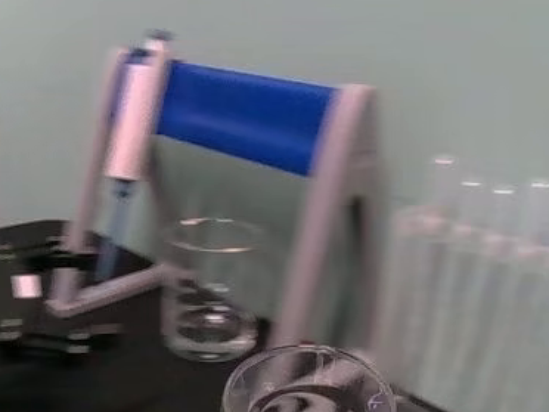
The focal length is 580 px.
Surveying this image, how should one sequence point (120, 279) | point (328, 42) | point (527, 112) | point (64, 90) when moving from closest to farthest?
1. point (527, 112)
2. point (328, 42)
3. point (120, 279)
4. point (64, 90)

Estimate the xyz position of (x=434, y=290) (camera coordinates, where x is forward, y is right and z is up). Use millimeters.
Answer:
(486, 135, -71)

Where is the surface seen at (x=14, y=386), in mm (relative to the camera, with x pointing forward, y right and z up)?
(483, -220, -152)

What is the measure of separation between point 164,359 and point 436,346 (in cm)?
24.8

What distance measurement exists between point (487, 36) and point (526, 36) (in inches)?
1.11

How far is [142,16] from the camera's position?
696mm

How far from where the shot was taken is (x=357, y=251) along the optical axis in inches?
19.25

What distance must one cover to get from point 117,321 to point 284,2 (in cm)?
36.0

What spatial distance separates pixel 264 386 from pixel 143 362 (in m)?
0.41

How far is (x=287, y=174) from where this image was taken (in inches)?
23.27

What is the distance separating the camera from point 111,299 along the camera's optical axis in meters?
0.64

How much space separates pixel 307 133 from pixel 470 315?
0.20 meters

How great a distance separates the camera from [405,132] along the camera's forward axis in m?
0.49

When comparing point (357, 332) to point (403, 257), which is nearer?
point (403, 257)

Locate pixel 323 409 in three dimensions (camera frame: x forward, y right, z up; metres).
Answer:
(0.161, 0.014, -0.057)

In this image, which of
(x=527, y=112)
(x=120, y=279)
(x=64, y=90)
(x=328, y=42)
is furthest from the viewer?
(x=64, y=90)

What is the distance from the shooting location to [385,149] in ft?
1.67

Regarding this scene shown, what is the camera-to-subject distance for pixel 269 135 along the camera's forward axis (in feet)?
1.51

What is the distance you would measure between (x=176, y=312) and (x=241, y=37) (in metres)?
0.28

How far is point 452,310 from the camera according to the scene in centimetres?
48.1

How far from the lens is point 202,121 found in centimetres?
50.4

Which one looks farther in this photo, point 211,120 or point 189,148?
point 189,148
